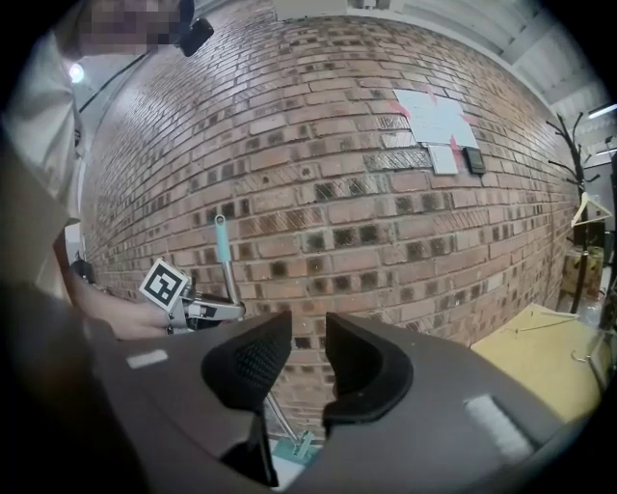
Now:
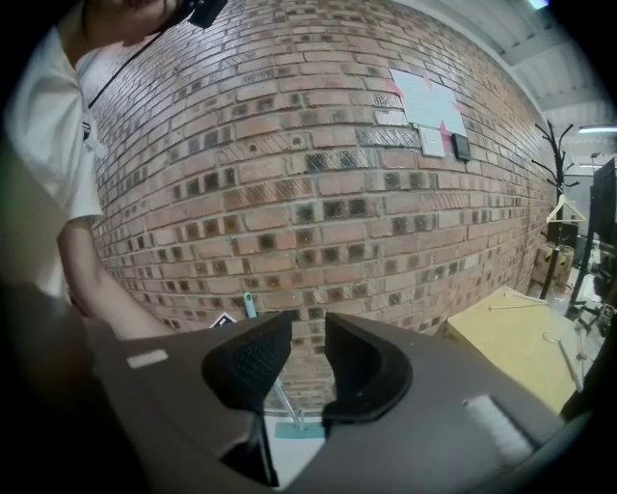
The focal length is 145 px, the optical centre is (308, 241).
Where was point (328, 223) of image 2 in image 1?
[339, 251]
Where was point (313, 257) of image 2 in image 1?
[324, 285]
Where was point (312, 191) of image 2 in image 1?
[322, 220]
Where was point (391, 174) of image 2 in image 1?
[403, 197]
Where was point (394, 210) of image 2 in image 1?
[408, 235]
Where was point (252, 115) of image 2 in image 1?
[263, 148]
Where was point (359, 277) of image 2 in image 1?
[372, 306]
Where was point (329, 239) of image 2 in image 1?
[340, 267]
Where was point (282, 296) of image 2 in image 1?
[293, 323]
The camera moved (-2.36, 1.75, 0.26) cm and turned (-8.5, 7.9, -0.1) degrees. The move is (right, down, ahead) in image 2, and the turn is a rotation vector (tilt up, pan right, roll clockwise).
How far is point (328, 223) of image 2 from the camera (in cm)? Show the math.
Same point in image 1: (339, 251)
Lens distortion: small
Without the rotation = (339, 251) rotated by (8.5, -7.9, 0.1) degrees = (319, 229)
Parallax in x = 319 - 328 = -9 px, too small to triangulate
Depth by eye ≈ 36.4 cm
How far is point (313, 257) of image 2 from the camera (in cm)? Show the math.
Same point in image 1: (324, 285)
Lens distortion: small
Without the rotation = (324, 285) rotated by (8.5, -7.9, 0.1) degrees = (304, 262)
Parallax in x = 304 - 313 = -9 px, too small to triangulate
Depth by eye ≈ 38.3 cm
